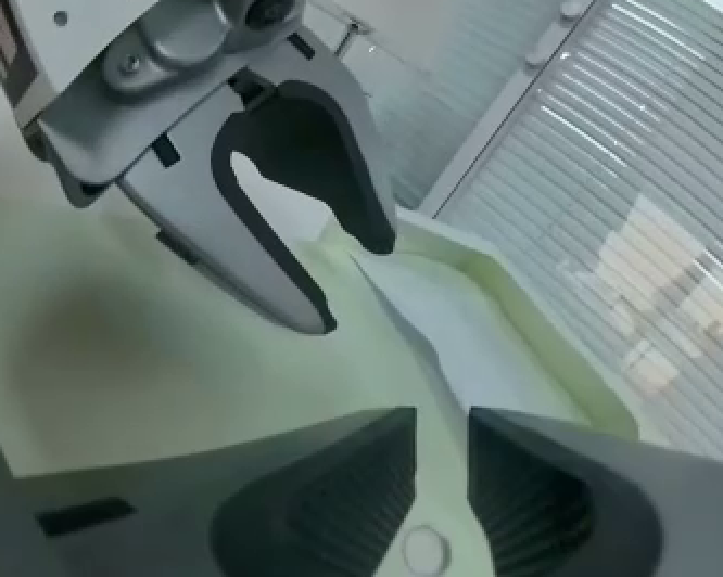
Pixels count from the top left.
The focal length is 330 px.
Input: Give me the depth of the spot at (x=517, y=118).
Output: Depth: 388 mm.
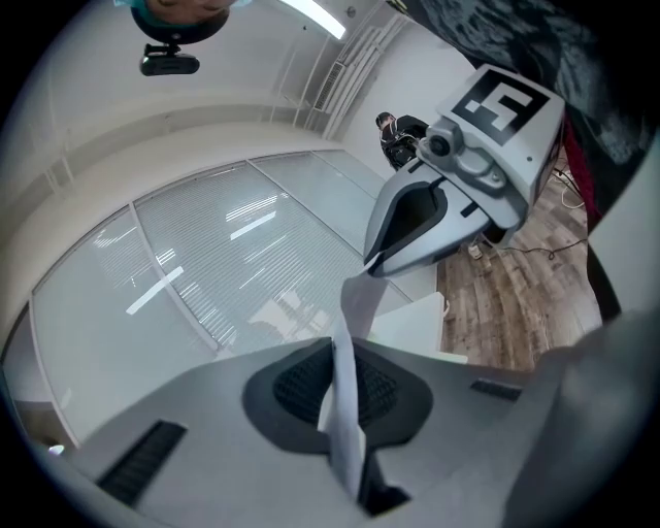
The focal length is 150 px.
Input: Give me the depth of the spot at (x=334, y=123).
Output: Depth: 2013 mm.
